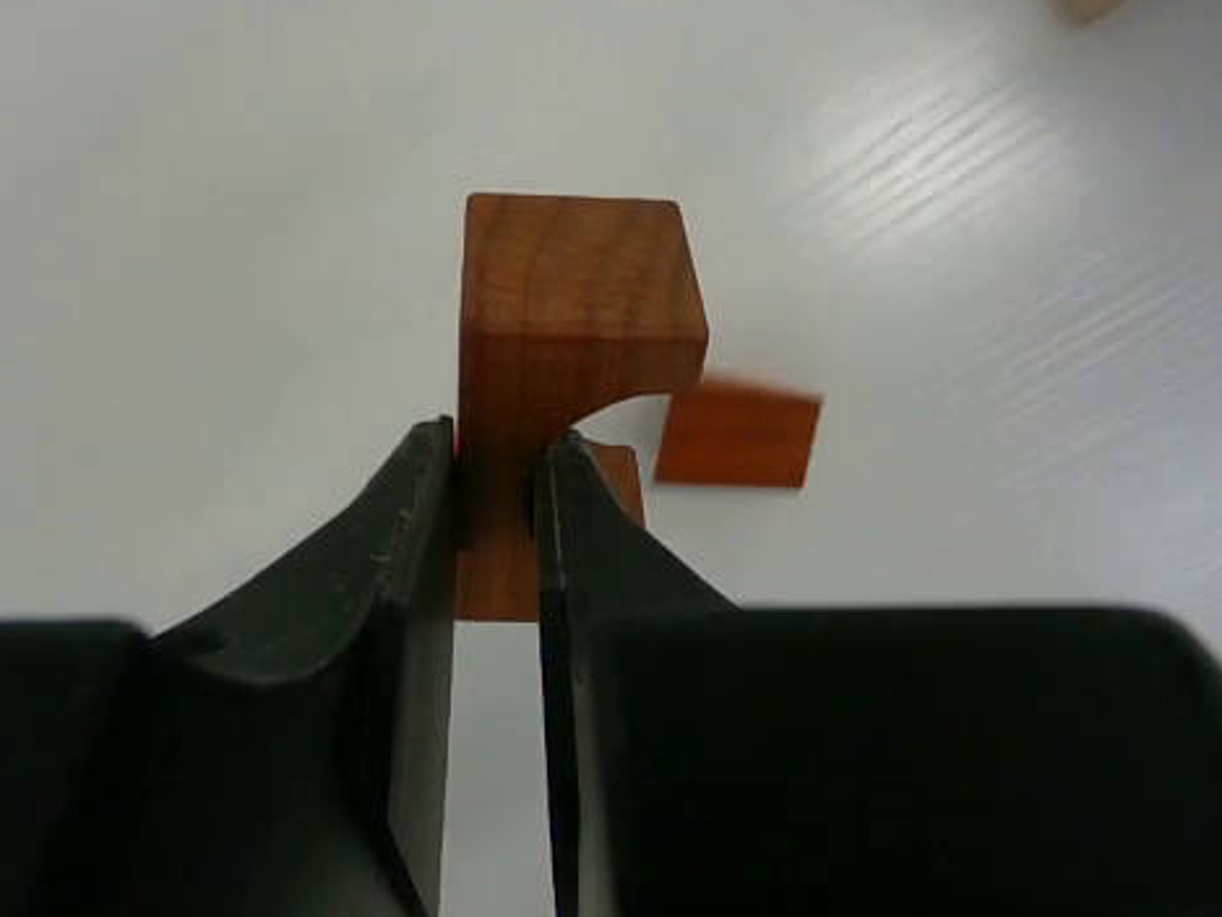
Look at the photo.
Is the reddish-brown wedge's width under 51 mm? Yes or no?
Yes.
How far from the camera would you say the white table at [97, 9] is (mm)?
349 mm.
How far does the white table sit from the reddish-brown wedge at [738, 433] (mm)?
258 mm.
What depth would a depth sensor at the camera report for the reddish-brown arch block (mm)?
123 mm.
